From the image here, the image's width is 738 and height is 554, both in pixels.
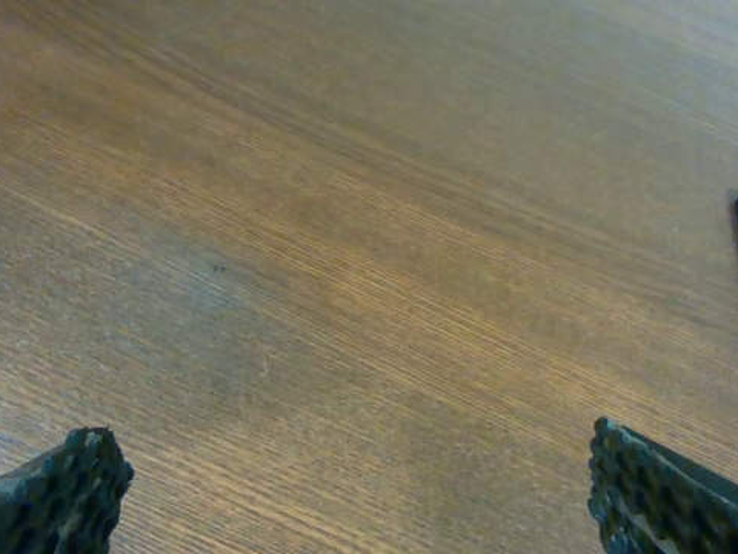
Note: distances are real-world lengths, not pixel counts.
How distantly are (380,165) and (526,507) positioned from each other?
0.180 m

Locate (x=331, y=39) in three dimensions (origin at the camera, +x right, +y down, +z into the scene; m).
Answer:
(-0.025, -0.156, 0.326)

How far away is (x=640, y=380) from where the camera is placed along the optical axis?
0.775 ft

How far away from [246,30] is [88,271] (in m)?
0.191

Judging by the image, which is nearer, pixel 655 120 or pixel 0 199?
pixel 0 199

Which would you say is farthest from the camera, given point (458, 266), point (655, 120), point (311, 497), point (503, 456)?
point (655, 120)

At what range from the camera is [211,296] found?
217mm

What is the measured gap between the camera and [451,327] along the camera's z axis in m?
0.232

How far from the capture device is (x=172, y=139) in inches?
10.15

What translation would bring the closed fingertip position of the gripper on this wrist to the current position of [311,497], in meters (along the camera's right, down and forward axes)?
(-0.019, 0.047, 0.088)

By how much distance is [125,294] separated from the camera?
8.25 inches

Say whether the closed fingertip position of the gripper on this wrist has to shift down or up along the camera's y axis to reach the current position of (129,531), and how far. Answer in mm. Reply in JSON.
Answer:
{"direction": "down", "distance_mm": 52}

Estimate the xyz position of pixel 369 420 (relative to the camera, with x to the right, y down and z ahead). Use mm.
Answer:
(0, 58, 202)

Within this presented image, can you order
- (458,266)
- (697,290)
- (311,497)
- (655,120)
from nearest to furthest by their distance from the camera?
(311,497), (458,266), (697,290), (655,120)

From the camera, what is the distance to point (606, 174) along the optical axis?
0.308 m

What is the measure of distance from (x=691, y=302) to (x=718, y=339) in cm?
2.3

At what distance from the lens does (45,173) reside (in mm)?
233

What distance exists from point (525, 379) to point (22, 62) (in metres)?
0.308

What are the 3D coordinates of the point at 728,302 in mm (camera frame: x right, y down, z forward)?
(196, 14, 273)

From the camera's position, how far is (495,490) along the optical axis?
0.648 feet

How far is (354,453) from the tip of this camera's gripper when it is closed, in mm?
105

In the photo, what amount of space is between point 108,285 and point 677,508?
0.210 m

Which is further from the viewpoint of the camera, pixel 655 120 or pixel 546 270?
pixel 655 120

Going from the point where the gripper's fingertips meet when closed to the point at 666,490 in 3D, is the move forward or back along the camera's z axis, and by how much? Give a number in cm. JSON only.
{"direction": "back", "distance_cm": 2.0}

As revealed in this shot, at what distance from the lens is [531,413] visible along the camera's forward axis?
217mm

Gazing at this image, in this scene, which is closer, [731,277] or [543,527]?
[543,527]

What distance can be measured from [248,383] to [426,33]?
275 mm
